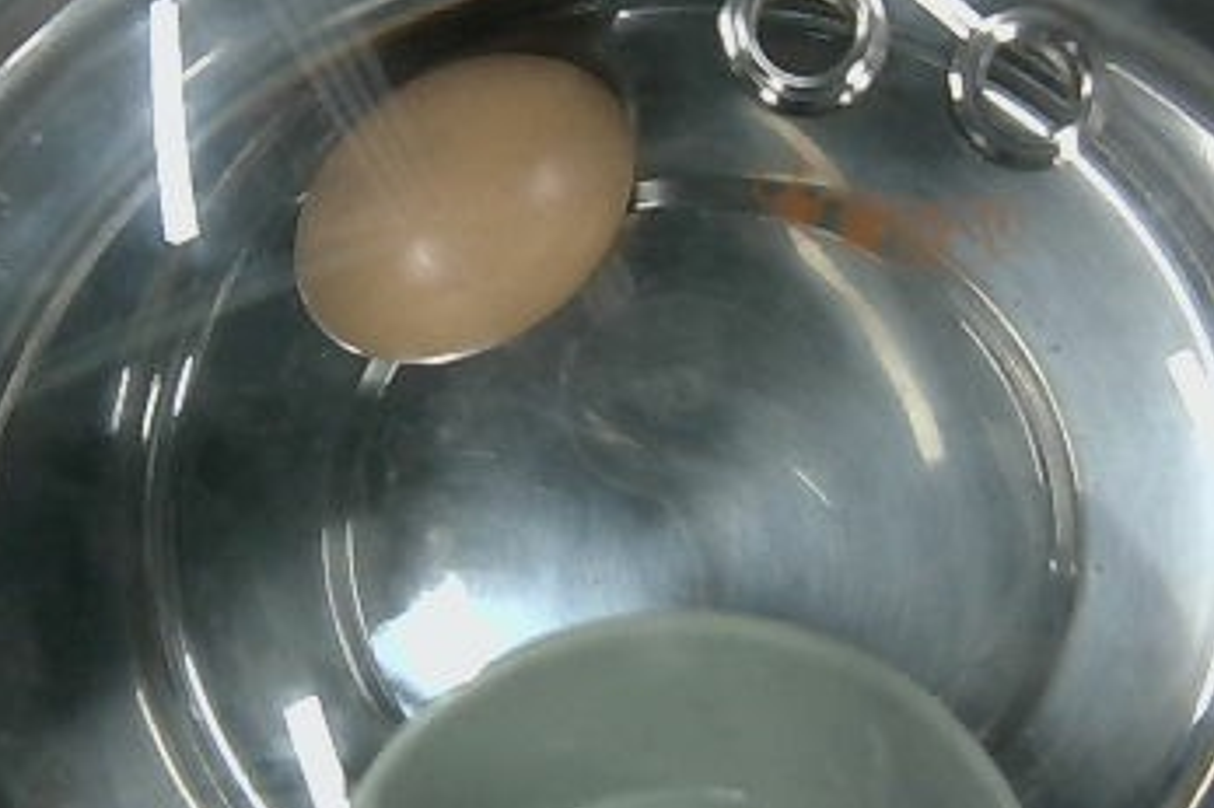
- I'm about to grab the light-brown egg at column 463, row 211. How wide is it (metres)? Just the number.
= 0.061
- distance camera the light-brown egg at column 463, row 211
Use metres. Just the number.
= 0.249
